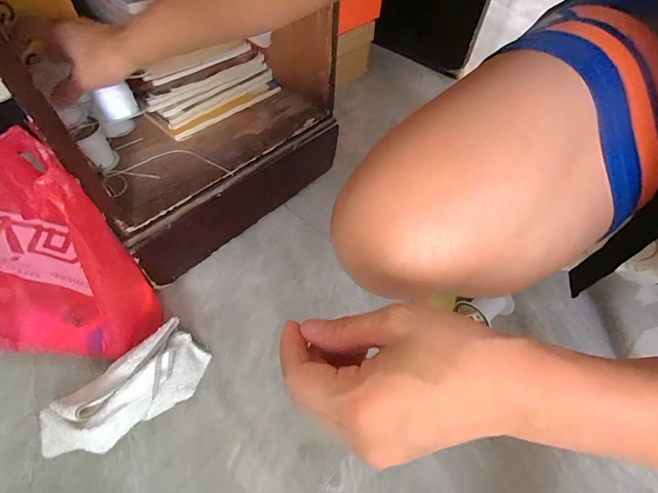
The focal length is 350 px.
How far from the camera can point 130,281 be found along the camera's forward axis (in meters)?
0.438

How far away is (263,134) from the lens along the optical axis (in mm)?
546

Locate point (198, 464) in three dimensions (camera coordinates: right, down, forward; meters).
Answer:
(-0.149, 0.249, 0.399)

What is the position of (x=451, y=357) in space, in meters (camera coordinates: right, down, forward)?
(0.053, 0.048, 0.152)

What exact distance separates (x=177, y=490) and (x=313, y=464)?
15.1 cm

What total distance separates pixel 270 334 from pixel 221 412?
11.5cm

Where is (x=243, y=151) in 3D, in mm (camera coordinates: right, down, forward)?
(-127, -142, 520)

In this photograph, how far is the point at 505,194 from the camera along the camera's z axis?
21.0 centimetres

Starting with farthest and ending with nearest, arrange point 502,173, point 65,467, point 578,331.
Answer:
point 578,331 → point 65,467 → point 502,173

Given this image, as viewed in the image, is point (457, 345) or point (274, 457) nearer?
point (457, 345)

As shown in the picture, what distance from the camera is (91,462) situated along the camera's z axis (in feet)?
1.279

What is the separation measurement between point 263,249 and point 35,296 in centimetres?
29.6

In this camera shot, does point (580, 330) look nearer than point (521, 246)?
No

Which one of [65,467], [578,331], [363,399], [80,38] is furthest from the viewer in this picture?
[578,331]

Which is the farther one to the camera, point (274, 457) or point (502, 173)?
point (274, 457)

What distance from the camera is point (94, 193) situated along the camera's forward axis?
364 millimetres

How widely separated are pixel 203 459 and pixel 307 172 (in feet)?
1.473

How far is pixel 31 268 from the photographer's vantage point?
0.416 metres

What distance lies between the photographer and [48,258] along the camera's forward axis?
1.358 ft

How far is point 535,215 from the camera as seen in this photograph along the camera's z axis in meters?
0.221

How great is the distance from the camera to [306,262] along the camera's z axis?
56.4cm

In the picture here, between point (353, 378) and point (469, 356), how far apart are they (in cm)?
5.2

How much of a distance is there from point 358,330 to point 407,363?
0.115 feet
